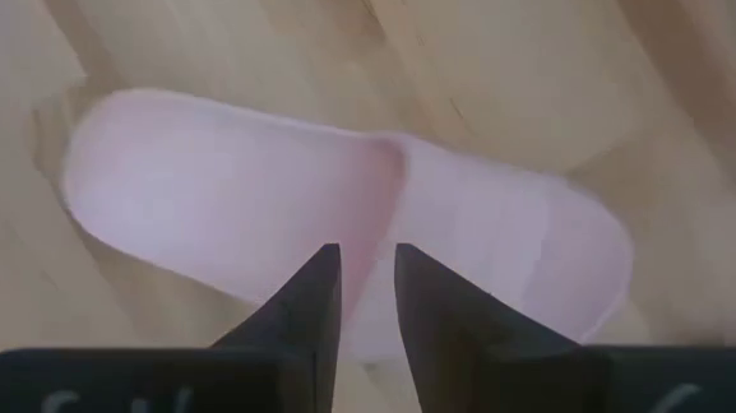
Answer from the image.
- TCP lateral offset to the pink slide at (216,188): Left 7 centimeters
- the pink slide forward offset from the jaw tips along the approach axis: 10 centimeters
